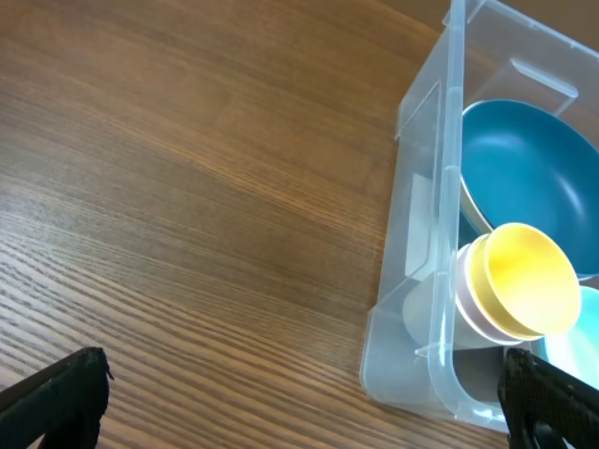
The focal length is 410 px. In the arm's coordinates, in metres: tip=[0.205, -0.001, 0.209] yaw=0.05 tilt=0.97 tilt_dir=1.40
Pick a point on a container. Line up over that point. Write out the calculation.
Container: at (500, 58)
Spot straight below the gripper: (205, 411)
Error right in the image: about 0.256 m
Error up in the image: about 0.345 m
Image right, in the arm's axes = (cos(yaw), sin(yaw)) = (cos(0.05), sin(0.05)) = (0.999, 0.050)
Image up, in the arm's axes = (-sin(yaw), cos(yaw)) = (-0.050, 0.999)
Move = error right * image right + error up * image up = 0.256 * (0.999, 0.050) + 0.345 * (-0.050, 0.999) = (0.238, 0.357) m
Goal = tip + move = (0.205, -0.001) + (0.238, 0.357) = (0.443, 0.356) m
Distance to move = sqrt(0.238^2 + 0.357^2) = 0.429 m
Lined up to begin with (within 0.02 m)? 0.429 >= 0.02, so no
